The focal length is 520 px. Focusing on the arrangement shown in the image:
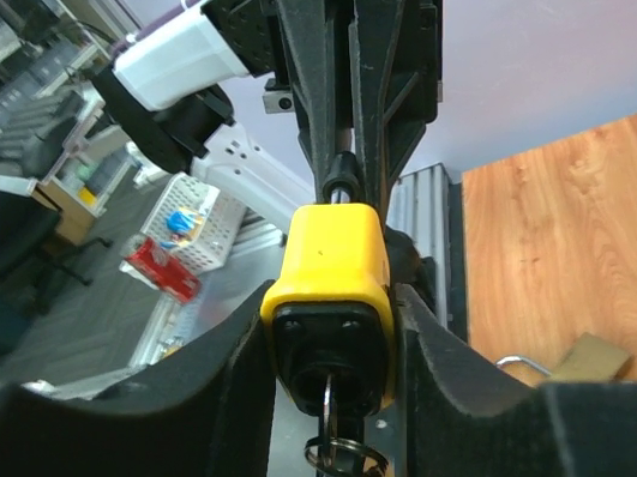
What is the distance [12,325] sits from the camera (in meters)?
3.416

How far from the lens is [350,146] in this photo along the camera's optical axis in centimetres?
17.1

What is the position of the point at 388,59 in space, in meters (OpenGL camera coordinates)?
(0.023, 0.059, -0.167)

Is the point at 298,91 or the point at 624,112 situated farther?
the point at 624,112

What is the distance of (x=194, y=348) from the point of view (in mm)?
97

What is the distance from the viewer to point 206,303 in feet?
3.068

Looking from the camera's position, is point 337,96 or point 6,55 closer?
point 337,96

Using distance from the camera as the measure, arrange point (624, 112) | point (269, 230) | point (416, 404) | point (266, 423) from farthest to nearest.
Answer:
point (269, 230), point (624, 112), point (266, 423), point (416, 404)

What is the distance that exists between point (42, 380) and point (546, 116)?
2.946 metres

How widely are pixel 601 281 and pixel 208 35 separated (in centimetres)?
46.1

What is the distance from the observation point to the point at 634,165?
24.20 inches

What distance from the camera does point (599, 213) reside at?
597mm

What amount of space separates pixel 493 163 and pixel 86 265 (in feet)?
11.427

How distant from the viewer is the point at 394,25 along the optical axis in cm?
16.7

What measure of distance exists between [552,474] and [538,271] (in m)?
0.607

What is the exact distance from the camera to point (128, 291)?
9.889ft

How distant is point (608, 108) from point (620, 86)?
0.115ft

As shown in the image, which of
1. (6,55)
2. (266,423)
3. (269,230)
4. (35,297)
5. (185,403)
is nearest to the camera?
(185,403)

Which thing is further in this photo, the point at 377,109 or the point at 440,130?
the point at 440,130

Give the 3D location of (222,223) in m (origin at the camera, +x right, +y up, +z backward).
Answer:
(-0.183, 0.030, -1.020)

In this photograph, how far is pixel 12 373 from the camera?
10.378 ft

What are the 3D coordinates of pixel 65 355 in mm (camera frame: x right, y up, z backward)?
(-1374, -637, -2942)

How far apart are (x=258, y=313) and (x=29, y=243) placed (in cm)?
370.5
